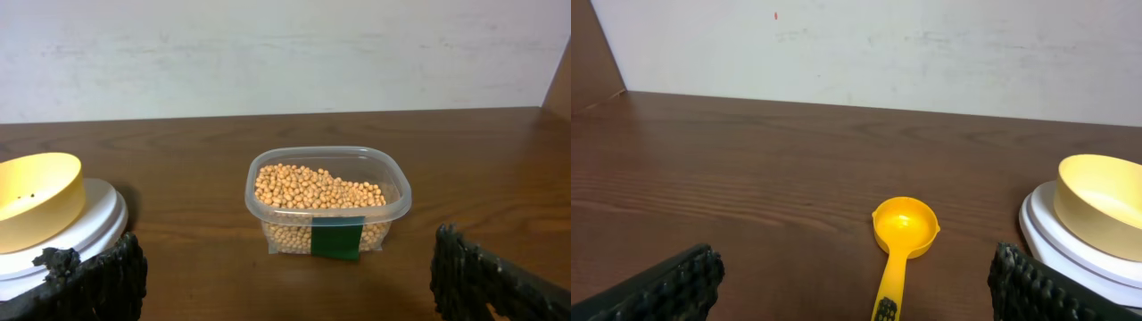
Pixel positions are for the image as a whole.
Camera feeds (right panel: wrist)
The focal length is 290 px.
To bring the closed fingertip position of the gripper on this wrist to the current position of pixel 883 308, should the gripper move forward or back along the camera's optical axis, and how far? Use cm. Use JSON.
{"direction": "forward", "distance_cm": 14.0}

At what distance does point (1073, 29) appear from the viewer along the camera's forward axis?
500 millimetres

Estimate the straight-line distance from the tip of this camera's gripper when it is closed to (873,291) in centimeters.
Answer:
18.6

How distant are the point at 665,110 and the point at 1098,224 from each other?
0.674 m

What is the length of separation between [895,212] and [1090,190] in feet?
0.710

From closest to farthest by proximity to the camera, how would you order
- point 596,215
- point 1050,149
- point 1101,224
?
point 1101,224
point 596,215
point 1050,149

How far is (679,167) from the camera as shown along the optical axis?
405mm

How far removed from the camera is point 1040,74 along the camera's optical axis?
0.546m

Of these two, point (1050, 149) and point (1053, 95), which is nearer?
point (1050, 149)

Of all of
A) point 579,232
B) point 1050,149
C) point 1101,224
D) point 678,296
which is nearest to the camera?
point 678,296

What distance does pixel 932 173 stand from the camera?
42.0 cm

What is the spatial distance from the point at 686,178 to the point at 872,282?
0.930ft

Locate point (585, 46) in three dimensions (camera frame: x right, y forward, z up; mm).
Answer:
(-503, 530, 210)

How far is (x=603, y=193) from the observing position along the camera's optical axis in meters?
0.352

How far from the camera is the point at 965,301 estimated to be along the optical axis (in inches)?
10.11

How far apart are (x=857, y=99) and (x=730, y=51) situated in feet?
0.864

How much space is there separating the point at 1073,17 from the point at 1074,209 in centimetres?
40.5

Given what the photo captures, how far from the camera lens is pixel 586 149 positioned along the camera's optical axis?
17.03 inches

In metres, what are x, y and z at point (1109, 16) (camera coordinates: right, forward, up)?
(0.426, 0.487, 0.245)

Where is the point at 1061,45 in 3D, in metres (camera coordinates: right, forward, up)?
(0.366, 0.516, 0.207)

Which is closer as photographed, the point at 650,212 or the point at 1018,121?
the point at 650,212

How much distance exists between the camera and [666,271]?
0.073 metres

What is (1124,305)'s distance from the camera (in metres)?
0.237

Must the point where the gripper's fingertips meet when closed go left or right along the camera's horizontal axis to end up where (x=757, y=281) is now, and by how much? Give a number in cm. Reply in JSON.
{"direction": "left", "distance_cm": 9.1}

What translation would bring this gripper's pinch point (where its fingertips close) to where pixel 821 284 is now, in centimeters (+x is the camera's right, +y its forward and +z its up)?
(-3.3, 16.9, -8.0)

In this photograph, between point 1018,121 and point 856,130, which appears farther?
point 1018,121

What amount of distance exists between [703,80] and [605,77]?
0.186 meters
